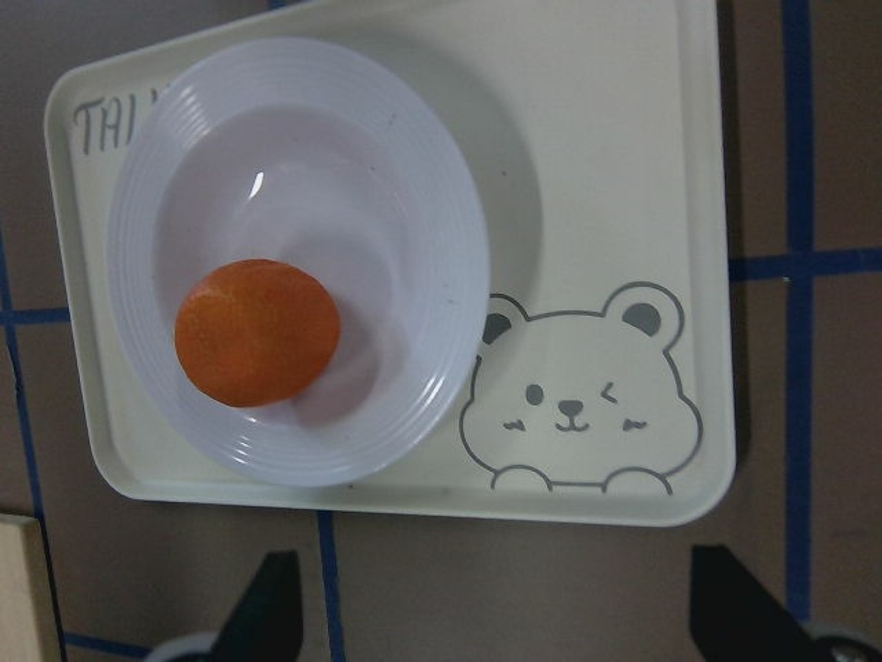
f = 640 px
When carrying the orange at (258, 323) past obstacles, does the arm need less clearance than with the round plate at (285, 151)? Yes
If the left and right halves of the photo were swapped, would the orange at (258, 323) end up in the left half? No
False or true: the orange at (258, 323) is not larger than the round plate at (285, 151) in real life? True
